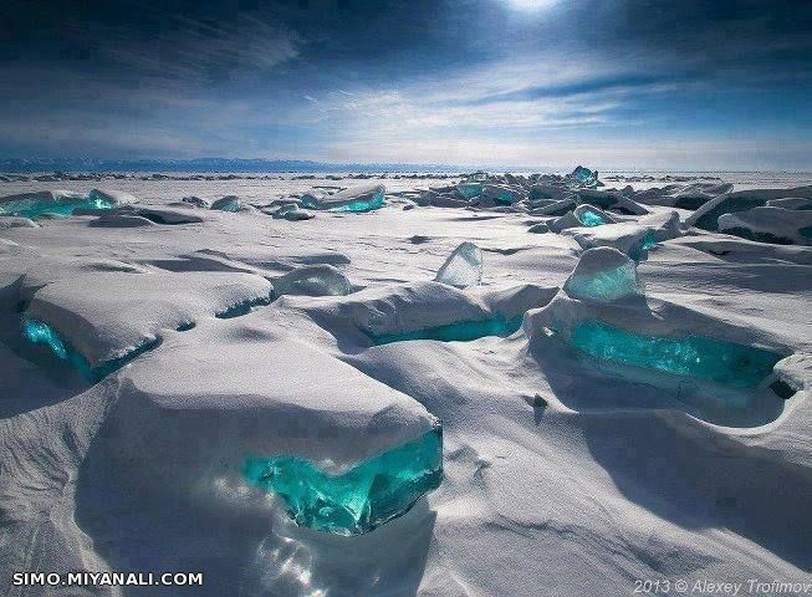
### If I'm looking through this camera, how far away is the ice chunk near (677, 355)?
2.794 m.

